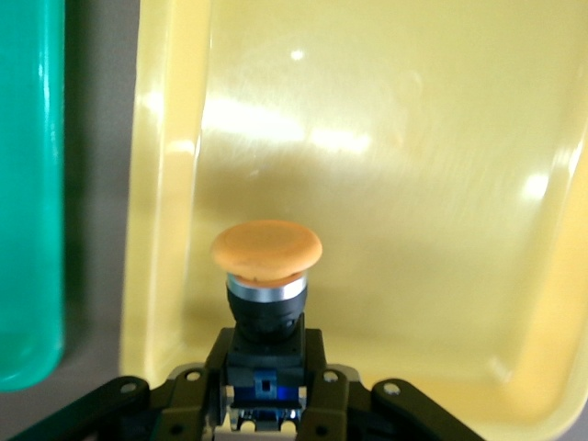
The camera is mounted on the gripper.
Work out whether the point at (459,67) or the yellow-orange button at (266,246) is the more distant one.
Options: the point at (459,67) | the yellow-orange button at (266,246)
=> the point at (459,67)
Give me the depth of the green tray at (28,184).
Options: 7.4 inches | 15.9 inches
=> 7.4 inches
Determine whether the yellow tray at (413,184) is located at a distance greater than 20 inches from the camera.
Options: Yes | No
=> No
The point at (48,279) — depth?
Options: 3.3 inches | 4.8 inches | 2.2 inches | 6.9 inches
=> 6.9 inches
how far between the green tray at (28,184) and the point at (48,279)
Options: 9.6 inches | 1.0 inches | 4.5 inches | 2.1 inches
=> 2.1 inches
